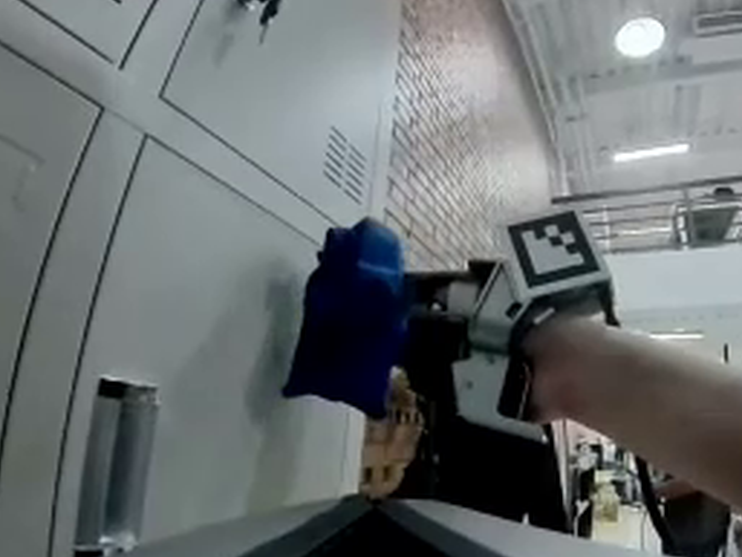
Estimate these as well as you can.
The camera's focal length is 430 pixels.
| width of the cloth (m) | 0.081 |
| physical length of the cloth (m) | 0.139 |
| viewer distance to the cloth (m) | 0.318 |
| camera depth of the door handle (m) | 0.207 |
